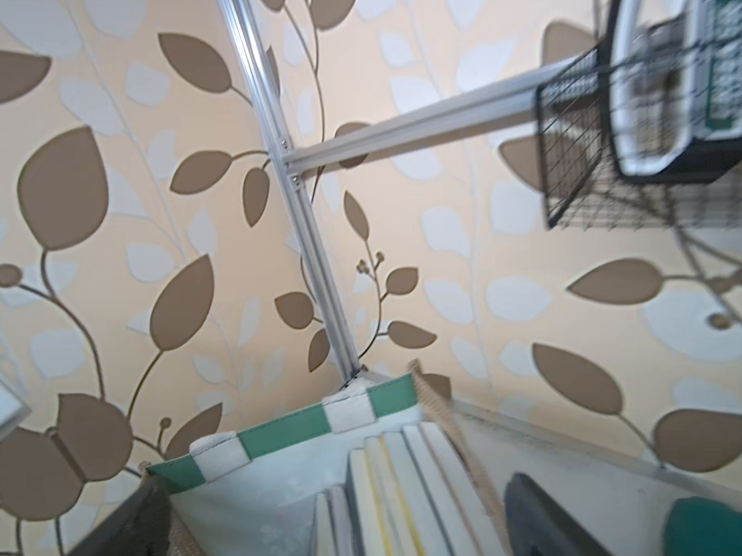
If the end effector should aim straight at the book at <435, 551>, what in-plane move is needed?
Right: 2.5 inches, down: 5.7 inches
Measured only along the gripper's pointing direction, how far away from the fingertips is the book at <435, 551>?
2.8 inches
